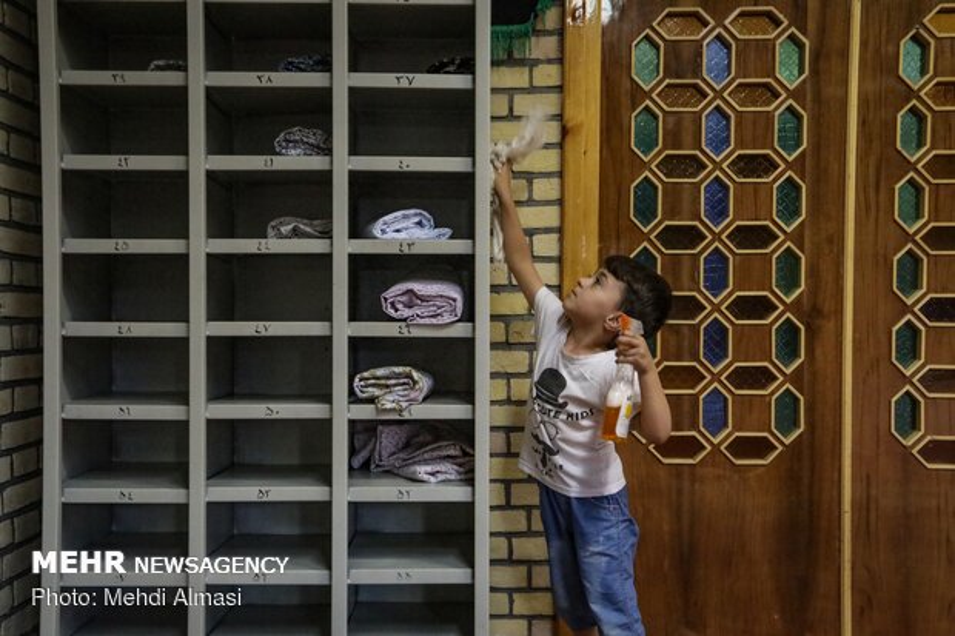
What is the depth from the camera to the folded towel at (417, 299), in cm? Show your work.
Edge pixels: (380, 302), (465, 302)
True size across the view ≈ 26.3 cm
Size in the image = 465 - 380 = 85 px
Focal length ≈ 640 px
Depth = focal length · true size / size in the image = 640 · 26.3 / 85 = 198.0 cm
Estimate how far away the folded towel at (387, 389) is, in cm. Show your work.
Edge pixels: (351, 386), (433, 386)
True size across the view ≈ 26.0 cm
Size in the image = 433 - 351 = 82 px
Depth = focal length · true size / size in the image = 640 · 26.0 / 82 = 202.9 cm
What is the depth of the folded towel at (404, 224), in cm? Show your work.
Edge pixels: (365, 230), (452, 230)
True size across the view ≈ 27.4 cm
Size in the image = 452 - 365 = 87 px
Depth = focal length · true size / size in the image = 640 · 27.4 / 87 = 201.6 cm
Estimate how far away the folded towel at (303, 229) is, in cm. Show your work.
Edge pixels: (266, 227), (331, 227)
True size across the view ≈ 21.2 cm
Size in the image = 331 - 266 = 65 px
Depth = focal length · true size / size in the image = 640 · 21.2 / 65 = 208.7 cm
